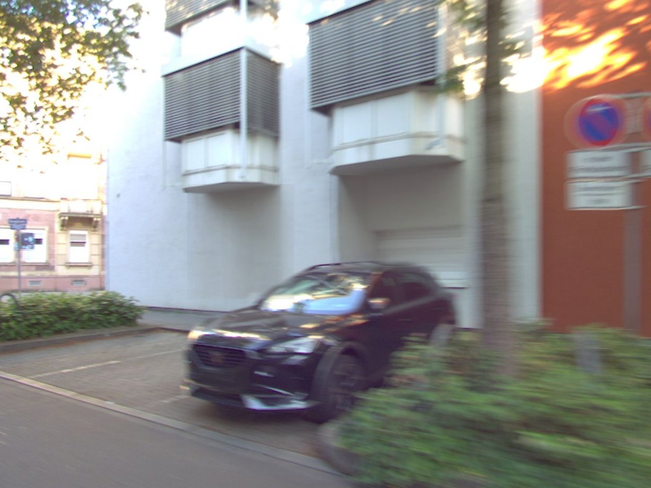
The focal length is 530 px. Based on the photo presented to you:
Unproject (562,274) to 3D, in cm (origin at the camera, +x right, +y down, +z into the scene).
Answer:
(412, 53, 949)

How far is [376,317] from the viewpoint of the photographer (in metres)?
5.76

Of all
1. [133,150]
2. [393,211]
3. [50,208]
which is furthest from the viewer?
[50,208]

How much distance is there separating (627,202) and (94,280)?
29.8m

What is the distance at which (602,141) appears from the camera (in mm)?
6221

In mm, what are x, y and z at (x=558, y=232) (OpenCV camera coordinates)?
(4061, -191, 9535)

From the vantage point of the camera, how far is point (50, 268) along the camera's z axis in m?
29.4

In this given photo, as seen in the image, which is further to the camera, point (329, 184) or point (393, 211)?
point (393, 211)

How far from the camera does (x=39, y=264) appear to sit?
29.0 meters

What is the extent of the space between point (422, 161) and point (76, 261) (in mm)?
25925

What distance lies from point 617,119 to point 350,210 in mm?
6273

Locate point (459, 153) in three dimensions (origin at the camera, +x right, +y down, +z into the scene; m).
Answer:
(2.49, -1.64, 10.13)

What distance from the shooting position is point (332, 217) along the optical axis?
11965 mm

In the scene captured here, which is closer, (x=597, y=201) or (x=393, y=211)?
(x=597, y=201)

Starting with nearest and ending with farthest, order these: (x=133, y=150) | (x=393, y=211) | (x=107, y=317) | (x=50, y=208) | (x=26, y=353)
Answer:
(x=26, y=353) → (x=107, y=317) → (x=393, y=211) → (x=133, y=150) → (x=50, y=208)

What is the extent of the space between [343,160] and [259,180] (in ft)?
9.16

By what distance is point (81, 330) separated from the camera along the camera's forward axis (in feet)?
35.0

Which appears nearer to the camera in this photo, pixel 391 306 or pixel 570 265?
pixel 391 306

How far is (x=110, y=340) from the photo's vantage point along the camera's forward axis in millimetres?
10484

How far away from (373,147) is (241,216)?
7837 millimetres

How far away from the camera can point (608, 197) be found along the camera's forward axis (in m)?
6.17

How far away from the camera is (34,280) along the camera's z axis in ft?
94.5

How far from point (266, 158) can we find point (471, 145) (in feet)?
15.9
